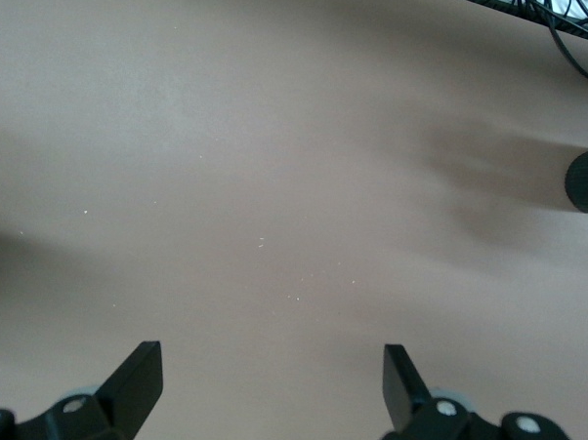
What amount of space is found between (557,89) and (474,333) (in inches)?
15.09

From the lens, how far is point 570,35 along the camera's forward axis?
53.4 centimetres

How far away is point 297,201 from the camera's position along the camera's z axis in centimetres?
56.1

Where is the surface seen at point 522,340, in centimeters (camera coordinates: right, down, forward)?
(35.1, 18.6, 57.1)

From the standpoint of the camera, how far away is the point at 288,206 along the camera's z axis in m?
0.56

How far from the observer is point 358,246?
1.852 feet

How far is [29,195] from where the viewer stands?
56.9cm

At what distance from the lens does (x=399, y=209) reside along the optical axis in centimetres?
55.9

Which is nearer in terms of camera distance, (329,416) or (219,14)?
(219,14)

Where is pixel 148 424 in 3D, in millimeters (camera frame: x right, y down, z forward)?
(-227, 321, 594)

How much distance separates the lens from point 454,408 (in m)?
0.10

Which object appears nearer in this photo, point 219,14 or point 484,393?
point 219,14

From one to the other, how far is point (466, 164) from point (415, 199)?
91 millimetres

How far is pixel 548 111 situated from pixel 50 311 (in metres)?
0.81

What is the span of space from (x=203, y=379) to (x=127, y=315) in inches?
5.99

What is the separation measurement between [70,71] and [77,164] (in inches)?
5.33

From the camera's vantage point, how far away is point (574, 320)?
566 mm

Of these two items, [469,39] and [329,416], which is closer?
[469,39]

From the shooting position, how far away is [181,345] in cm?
58.3

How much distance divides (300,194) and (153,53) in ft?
0.97

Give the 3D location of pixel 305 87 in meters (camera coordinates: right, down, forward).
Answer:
(0.017, -0.194, 0.548)
